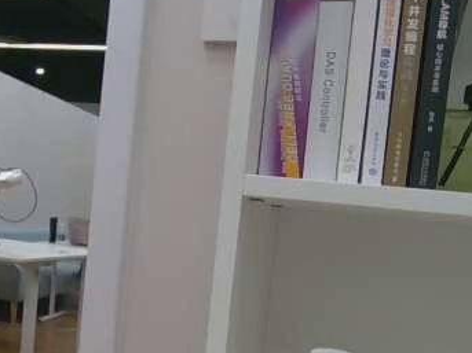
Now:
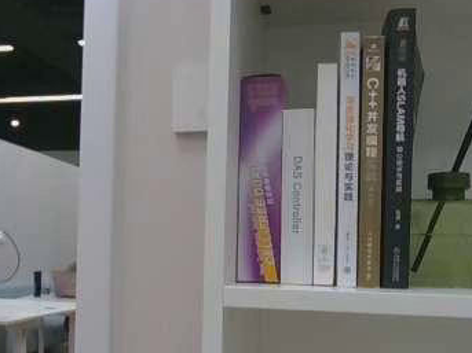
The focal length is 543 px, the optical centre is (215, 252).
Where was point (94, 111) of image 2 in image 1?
[122, 15]
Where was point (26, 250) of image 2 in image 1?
[43, 192]
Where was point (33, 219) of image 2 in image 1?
[53, 166]
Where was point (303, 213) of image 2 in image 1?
[332, 111]
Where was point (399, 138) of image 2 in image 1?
[441, 35]
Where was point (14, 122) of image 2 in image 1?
[39, 71]
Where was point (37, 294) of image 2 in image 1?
[52, 240]
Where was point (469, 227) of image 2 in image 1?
out of view
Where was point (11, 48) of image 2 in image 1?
out of view
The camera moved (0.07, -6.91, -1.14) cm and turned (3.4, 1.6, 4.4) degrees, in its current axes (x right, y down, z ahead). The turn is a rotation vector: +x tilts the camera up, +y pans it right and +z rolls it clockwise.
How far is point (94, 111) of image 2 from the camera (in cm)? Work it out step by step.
Same point in image 1: (122, 15)
Lens distortion: small
Without the rotation = (122, 15) rotated by (-3.4, -1.6, -4.4) degrees = (92, 59)
Disparity in y = 59 − 111 = -52 px
Pixels from centre = 59 − 252 = -193 px
Depth = (focal length × move down − pixels from centre × move ahead) ÷ disparity = (543 × (-6.91) − (-193) × (-1.14)) ÷ (-52) = (-3752.13 − 220.02) ÷ (-52) = -3972.15 ÷ (-52) = 76.4 cm
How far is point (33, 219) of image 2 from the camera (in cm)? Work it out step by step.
Same point in image 1: (53, 166)
Lens distortion: small
Without the rotation = (53, 166) rotated by (-3.4, -1.6, -4.4) degrees = (33, 211)
Disparity in y = 211 − 219 = -8 px, too small to triangulate
Estimated depth ≈ 546.0 cm
